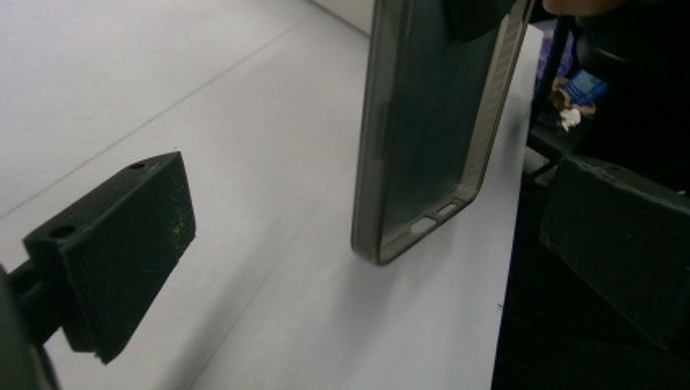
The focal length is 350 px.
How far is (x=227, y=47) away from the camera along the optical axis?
226 millimetres

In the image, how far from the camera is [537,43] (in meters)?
0.42

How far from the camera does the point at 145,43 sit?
0.669ft

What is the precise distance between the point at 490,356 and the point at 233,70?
0.21 meters

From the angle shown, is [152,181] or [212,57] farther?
[212,57]

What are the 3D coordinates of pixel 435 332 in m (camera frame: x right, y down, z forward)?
(0.041, 0.063, 0.162)

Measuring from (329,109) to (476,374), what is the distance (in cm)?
16.6

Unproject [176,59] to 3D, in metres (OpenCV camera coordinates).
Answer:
(-0.098, -0.079, 0.204)

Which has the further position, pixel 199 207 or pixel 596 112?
pixel 596 112

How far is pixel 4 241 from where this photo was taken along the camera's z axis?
0.12 meters

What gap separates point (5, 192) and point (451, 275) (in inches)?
7.73

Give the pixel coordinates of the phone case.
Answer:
(423,132)

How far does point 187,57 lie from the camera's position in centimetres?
20.9

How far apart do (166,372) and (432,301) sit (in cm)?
11.6

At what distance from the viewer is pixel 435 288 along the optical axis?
0.18m

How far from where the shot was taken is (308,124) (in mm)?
211

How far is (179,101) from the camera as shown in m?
0.19

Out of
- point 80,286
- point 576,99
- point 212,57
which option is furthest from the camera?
point 576,99
